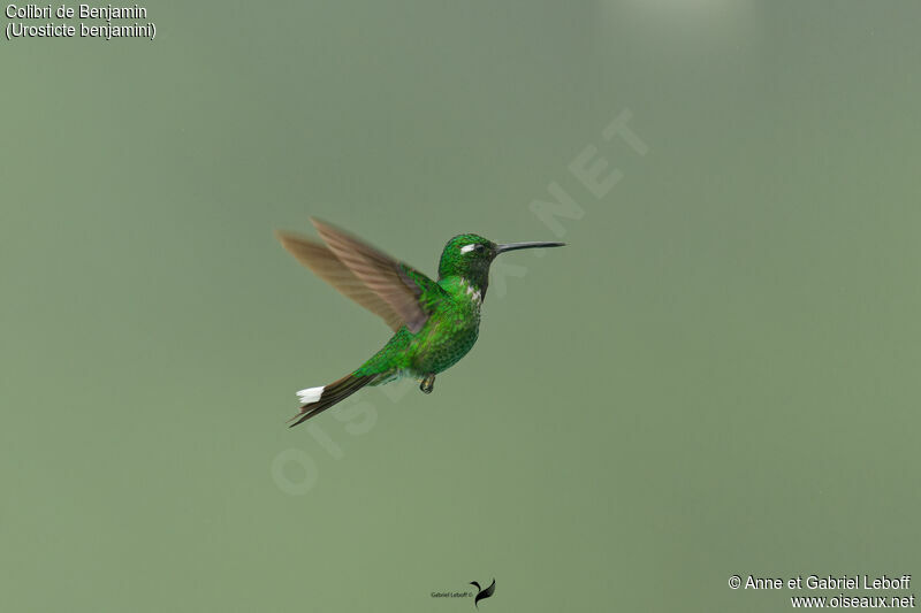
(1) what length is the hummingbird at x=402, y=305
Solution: Best guess, 8.5 centimetres.
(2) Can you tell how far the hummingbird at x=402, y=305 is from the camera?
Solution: I'd say 33.7 centimetres.
